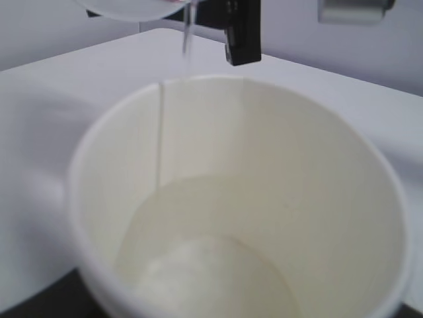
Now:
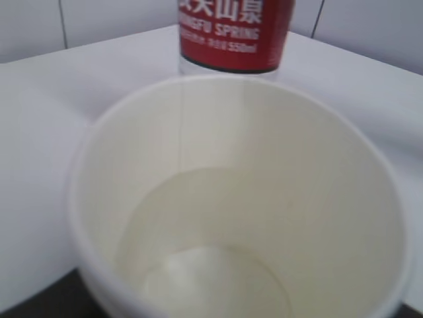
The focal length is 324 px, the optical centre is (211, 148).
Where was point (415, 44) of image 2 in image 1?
[334, 47]
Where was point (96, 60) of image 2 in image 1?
[7, 87]
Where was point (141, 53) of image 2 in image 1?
[60, 75]
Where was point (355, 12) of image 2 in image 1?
[278, 20]
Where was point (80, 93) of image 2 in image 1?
out of view
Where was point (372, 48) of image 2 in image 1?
[297, 54]
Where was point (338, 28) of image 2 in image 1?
[264, 37]
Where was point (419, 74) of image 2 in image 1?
[341, 75]
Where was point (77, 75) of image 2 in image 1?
out of view
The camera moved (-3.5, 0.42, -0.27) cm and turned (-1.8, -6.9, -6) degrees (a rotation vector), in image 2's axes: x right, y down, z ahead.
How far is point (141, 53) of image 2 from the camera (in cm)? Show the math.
Same point in image 1: (60, 75)
Lens distortion: small
Without the rotation = (60, 75) rotated by (1.8, 6.9, 6) degrees = (113, 55)
Shift in x = 113 − 141 = -28 px
Pixels from centre = 113 − 211 = -98 px
Depth = (focal length × move right − pixels from centre × move ahead) / shift = (324 × (-3.5) − (-98) × (-0.27)) / (-28) = (-1134 − 26.46) / (-28) = -1160.46 / (-28) = 41.4 cm
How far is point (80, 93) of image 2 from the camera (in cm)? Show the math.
Same point in image 1: out of view, so can't triangulate
Estimated depth ≈ 31.8 cm
